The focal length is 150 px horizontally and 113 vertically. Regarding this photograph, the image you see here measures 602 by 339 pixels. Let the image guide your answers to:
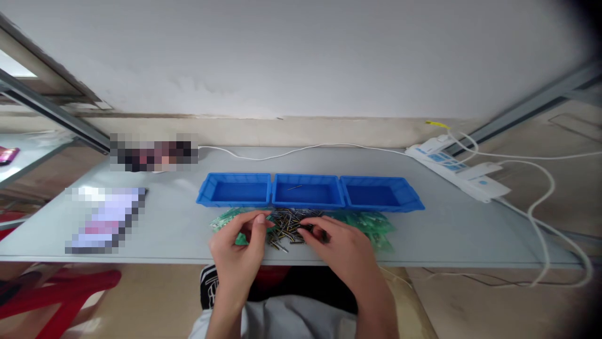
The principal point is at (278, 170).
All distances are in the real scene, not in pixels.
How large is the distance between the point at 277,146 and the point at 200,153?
9.08 inches

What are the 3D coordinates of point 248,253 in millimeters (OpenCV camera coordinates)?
(-39, 144, 191)

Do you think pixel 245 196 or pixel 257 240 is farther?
pixel 245 196

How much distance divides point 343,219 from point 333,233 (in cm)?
9.0

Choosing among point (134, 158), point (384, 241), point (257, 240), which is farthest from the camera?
point (134, 158)

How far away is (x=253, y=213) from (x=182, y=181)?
0.966ft

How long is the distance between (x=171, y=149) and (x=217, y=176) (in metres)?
0.171

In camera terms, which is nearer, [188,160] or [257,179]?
[257,179]

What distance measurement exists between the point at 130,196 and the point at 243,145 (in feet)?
1.084

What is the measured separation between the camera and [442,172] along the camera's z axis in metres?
0.400

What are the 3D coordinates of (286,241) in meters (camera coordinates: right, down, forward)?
(0.015, 0.185, 0.284)

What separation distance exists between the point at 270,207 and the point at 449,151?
24.88 inches

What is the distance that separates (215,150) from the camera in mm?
433

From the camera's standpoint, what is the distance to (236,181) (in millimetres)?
369

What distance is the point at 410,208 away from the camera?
303 mm

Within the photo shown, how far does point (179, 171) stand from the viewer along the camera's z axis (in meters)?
0.401

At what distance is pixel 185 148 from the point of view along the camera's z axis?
0.412 meters

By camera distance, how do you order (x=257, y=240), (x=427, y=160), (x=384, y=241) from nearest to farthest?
(x=257, y=240) → (x=384, y=241) → (x=427, y=160)

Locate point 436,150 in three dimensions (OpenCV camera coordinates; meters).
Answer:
(0.452, -0.070, 0.422)

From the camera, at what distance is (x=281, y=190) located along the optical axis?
36.5 centimetres

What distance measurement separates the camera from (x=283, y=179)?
1.191ft

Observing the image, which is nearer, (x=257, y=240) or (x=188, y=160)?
(x=257, y=240)

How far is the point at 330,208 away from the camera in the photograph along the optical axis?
0.335 metres
